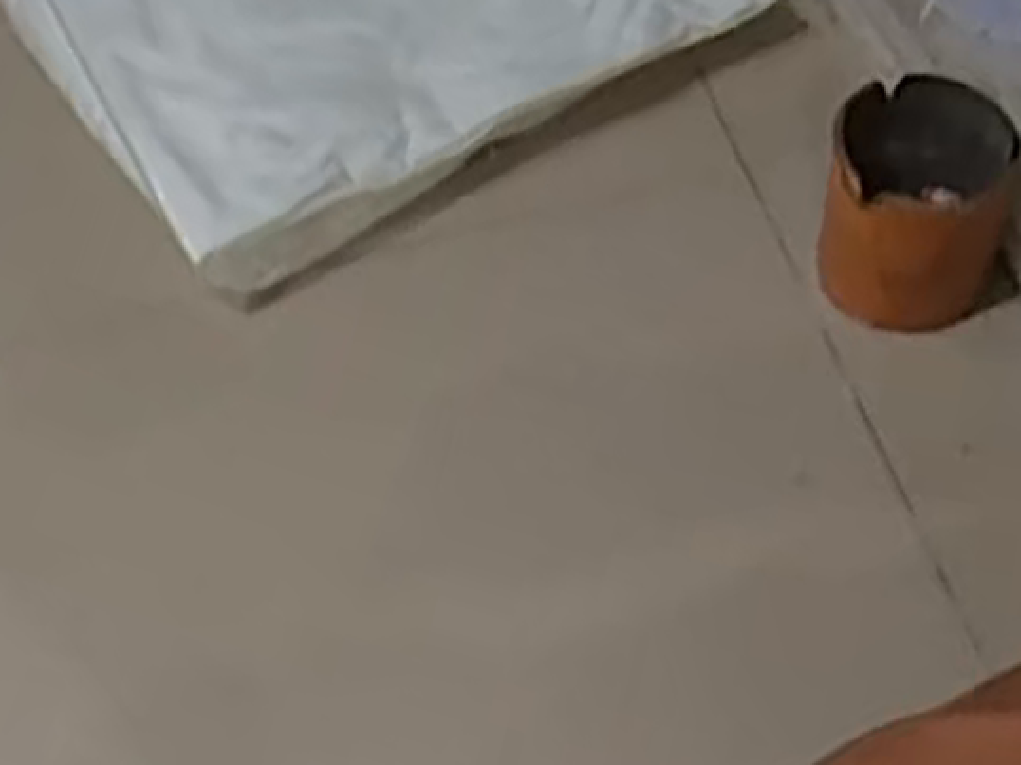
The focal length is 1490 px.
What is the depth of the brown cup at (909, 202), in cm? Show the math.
Edge pixels: (922, 74), (922, 333)
Actual span ≈ 11.9 cm
Span in the image = 333 − 74 = 259 px
Depth = focal length × actual span / span in the image = 1490 × 11.9 / 259 = 68.5 cm
